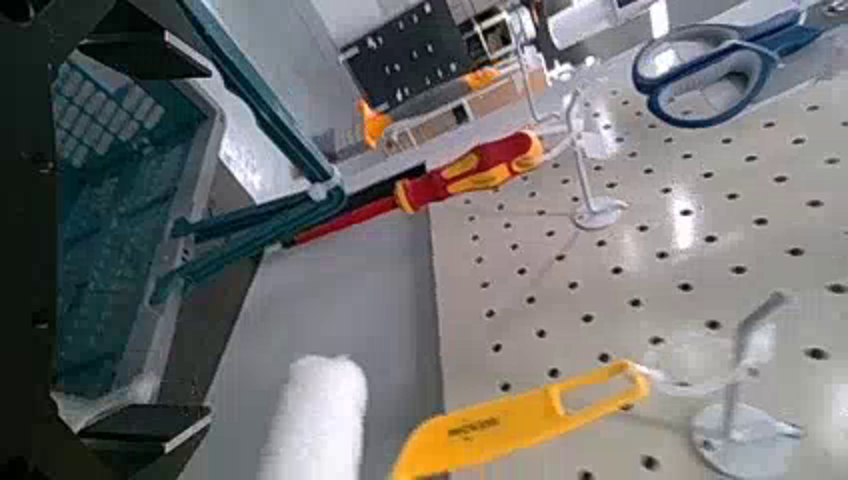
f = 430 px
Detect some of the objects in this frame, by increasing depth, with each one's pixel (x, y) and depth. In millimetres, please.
- yellow plastic tool: [487, 431]; 164 mm
- white cylindrical roll: [317, 425]; 176 mm
- metal pegboard hook: [739, 439]; 184 mm
- blue handled scissors: [691, 57]; 260 mm
- white pegboard: [727, 217]; 272 mm
- metal pegboard hook: [597, 213]; 322 mm
- teal plastic crate: [133, 157]; 358 mm
- yellow plastic tool: [485, 77]; 416 mm
- yellow plastic tool: [375, 123]; 448 mm
- black perforated panel: [421, 49]; 4180 mm

